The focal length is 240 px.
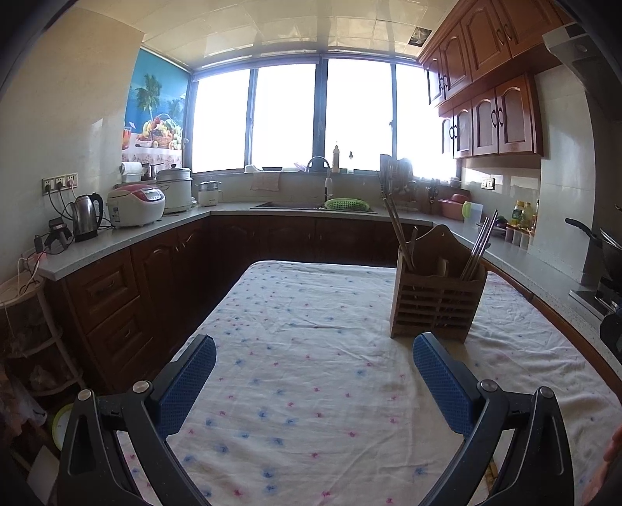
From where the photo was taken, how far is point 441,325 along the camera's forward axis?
37.7 cm

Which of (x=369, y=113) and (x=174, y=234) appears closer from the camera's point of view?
(x=174, y=234)

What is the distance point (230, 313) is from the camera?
0.452 meters

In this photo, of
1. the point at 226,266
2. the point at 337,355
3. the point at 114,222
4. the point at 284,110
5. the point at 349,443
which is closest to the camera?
the point at 349,443

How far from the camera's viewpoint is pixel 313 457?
193mm

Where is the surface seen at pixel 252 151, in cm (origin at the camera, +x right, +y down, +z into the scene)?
(-62.1, -117.9, 222.9)

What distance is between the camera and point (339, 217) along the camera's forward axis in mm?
1451

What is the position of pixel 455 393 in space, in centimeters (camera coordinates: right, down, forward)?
(5.0, 4.4, 6.6)

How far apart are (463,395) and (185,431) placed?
283mm

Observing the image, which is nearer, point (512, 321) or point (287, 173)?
point (512, 321)

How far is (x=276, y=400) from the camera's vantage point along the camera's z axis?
0.268 m

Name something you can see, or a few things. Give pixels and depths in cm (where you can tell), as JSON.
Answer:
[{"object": "sink", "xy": [311, 205]}, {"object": "kettle", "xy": [88, 216]}, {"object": "slatted wooden utensil holder", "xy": [435, 300], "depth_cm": 36.6}, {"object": "white floral cloth", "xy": [303, 350], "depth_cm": 36.0}]

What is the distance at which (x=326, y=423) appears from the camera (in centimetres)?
23.7

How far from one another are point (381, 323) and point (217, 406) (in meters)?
0.316

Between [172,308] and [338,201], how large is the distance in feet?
4.037

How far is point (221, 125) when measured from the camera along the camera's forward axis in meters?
2.115

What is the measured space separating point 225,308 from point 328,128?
7.133ft

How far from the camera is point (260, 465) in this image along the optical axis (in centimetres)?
18.0
